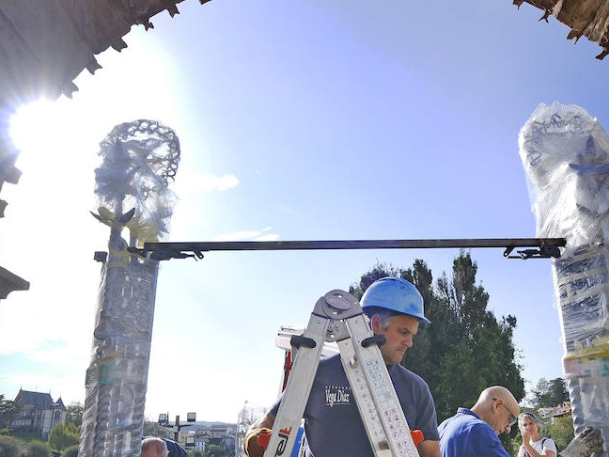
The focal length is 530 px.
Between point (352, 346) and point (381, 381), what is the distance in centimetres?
23

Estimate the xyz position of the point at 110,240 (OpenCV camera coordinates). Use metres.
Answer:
(-1.30, 0.10, 3.69)

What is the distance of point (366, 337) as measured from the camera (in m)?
2.62

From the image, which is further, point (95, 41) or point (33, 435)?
point (33, 435)

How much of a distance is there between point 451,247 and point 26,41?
373 cm

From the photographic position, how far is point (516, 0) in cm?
513

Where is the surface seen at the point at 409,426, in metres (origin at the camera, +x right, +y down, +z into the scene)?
(0.55, 1.04, 2.62)

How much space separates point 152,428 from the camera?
137ft

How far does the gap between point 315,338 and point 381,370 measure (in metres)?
0.38

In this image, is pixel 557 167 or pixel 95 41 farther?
pixel 95 41

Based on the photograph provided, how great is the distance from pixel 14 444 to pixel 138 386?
184 feet

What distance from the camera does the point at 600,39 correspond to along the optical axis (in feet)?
15.9

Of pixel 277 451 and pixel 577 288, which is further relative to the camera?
pixel 577 288

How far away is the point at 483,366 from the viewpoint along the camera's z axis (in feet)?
76.7

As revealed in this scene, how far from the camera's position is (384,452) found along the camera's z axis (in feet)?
7.58

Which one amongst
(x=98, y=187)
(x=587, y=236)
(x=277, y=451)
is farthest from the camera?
(x=98, y=187)

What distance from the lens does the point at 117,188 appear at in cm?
380

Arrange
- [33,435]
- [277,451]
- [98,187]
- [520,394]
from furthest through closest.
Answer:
1. [33,435]
2. [520,394]
3. [98,187]
4. [277,451]

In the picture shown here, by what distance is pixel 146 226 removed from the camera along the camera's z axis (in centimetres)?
372

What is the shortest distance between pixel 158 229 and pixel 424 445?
2285 mm

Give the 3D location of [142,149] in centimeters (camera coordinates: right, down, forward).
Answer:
(-116, -54, 398)

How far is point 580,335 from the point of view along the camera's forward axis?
304cm

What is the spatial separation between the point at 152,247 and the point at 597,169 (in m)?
2.96
